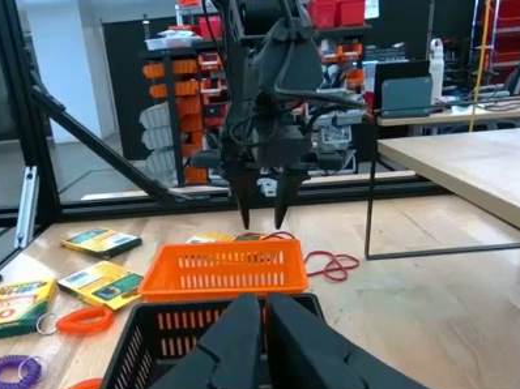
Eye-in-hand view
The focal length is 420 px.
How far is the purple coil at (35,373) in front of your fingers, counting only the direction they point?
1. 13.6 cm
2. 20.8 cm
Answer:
2.
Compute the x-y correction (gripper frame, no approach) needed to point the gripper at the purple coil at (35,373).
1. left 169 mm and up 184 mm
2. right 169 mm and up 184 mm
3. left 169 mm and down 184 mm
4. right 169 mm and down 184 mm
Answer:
3.
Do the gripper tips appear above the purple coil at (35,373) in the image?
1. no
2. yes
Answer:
2.
